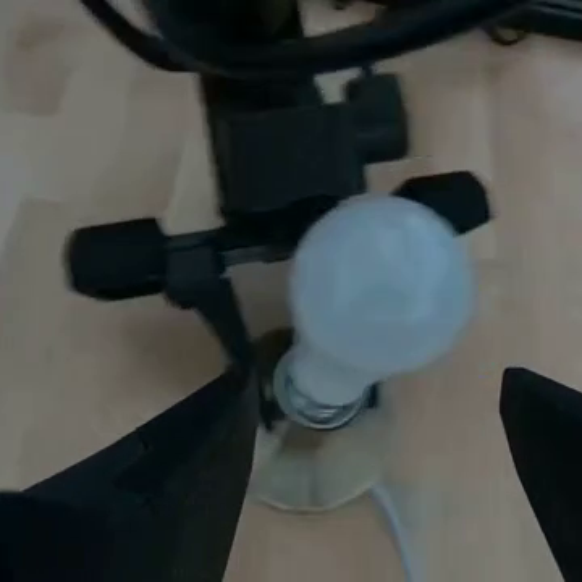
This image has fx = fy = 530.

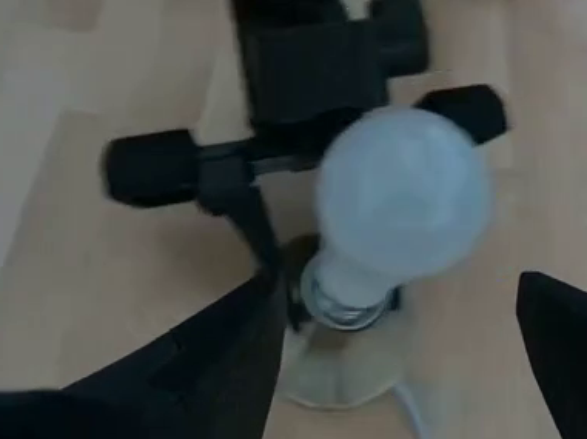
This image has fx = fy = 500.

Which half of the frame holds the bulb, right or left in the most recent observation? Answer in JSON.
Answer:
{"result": "right"}
